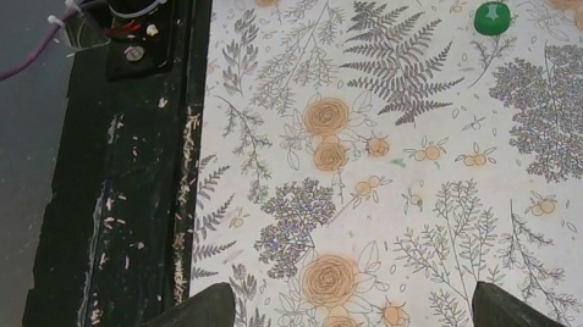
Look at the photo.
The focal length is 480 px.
To keep the green cap at x=494, y=15 in the shot while discarding one half, right or left, which half goes? Answer: left
After a horizontal flip (left swapped with right), which half of the image would the green cap at x=494, y=15 be in, left or right? Answer: left
